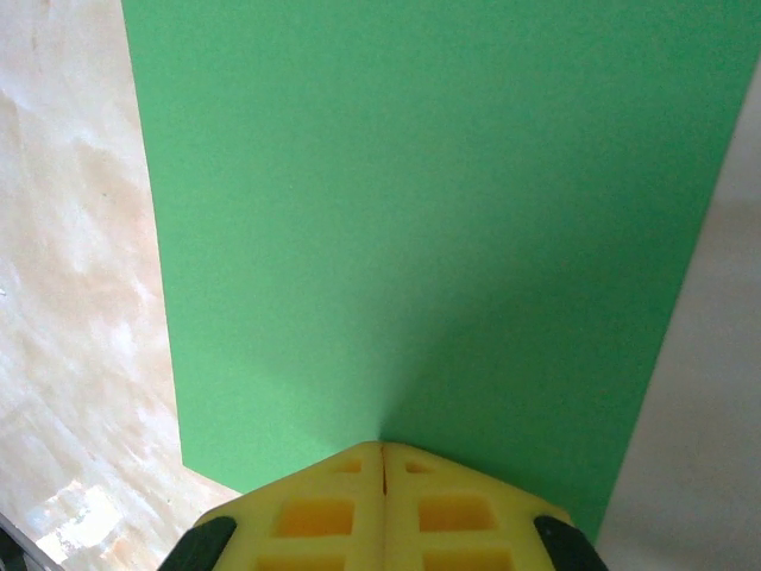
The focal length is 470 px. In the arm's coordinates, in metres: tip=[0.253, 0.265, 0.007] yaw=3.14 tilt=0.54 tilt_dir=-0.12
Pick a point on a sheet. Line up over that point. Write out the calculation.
Sheet: at (428, 214)
Going straight down, the gripper lands at: (384, 466)
Gap right in the picture ≈ 0.008 m
Gap up in the picture ≈ 0.052 m
Picture right, in the arm's axes = (cos(yaw), sin(yaw)) = (cos(3.14), sin(3.14)) = (-1.000, 0.002)
Picture up, in the arm's axes = (-sin(yaw), cos(yaw)) = (-0.002, -1.000)
Move = gap right × picture right + gap up × picture up = 0.008 × (-1.000, 0.002) + 0.052 × (-0.002, -1.000) = (-0.008, -0.052) m
Goal = tip + move = (0.253, 0.265) + (-0.008, -0.052) = (0.245, 0.213) m
Distance to move = √((-0.008)² + (-0.052)²) = 0.053 m
Lined up already (within 0.02 m)? 0.053 ≥ 0.02, so no
